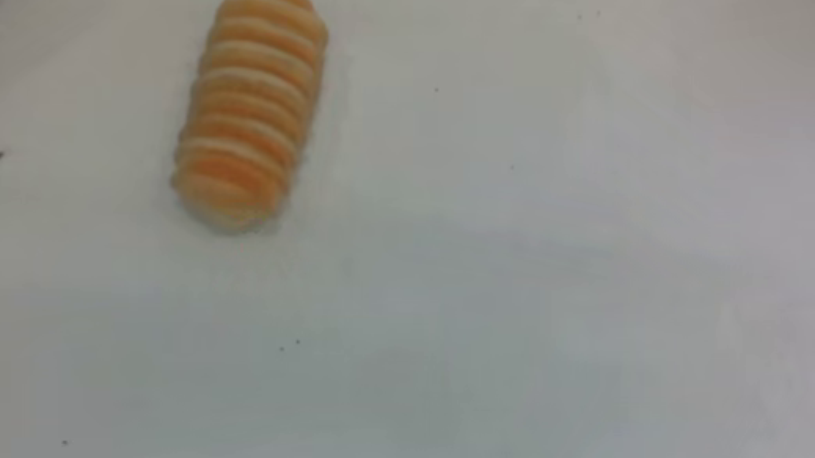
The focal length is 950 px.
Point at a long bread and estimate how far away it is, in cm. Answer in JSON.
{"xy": [250, 112], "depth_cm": 47.9}
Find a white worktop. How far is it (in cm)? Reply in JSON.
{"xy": [407, 394], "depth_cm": 45.7}
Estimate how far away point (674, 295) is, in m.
0.481
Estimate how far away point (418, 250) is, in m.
0.493
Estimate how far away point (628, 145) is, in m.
0.522
